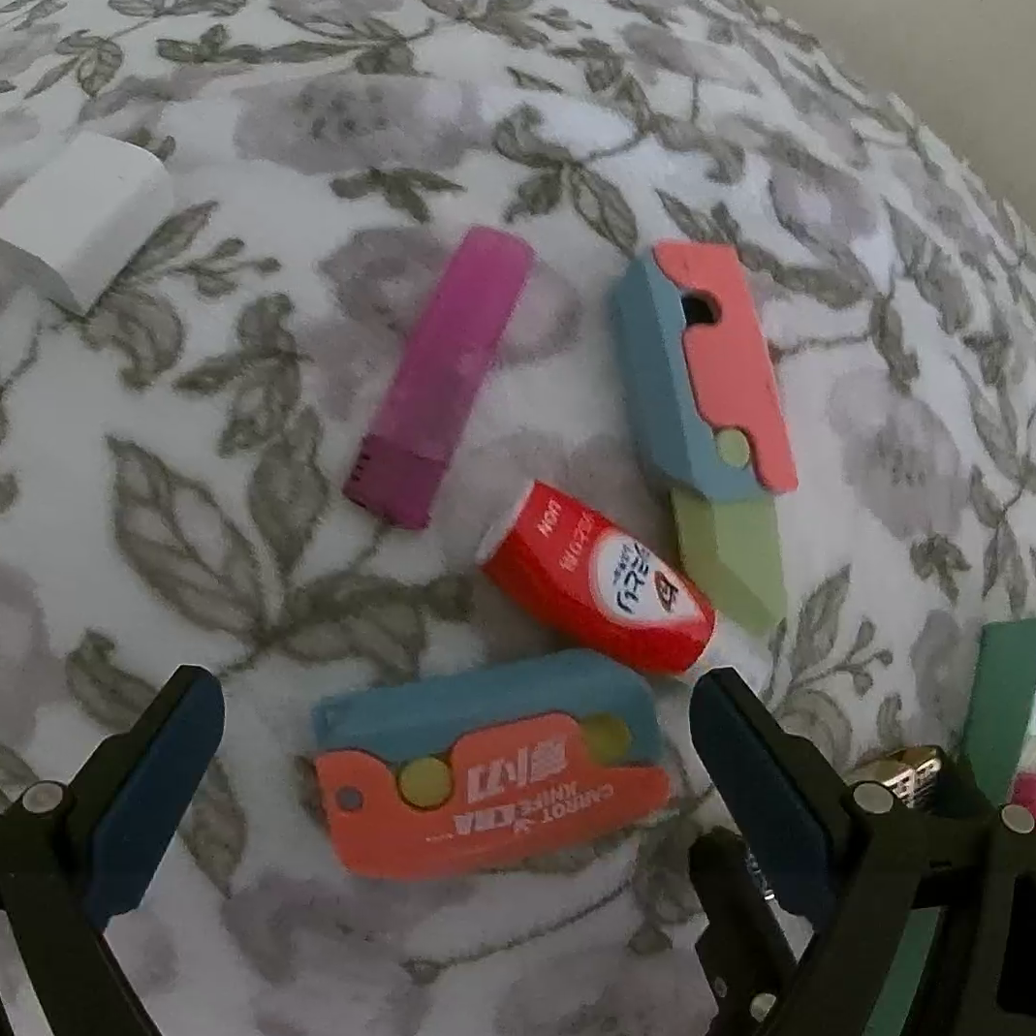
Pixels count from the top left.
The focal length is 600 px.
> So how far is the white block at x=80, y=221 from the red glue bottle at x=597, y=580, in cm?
14.8 centimeters.
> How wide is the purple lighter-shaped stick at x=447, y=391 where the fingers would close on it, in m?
0.020 meters.
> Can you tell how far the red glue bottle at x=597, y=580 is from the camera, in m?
0.116 meters.
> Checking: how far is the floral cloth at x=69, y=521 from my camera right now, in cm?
12.2 centimeters.
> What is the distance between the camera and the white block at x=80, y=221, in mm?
114 millimeters.
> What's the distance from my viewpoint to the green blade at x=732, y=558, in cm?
13.0 centimeters.
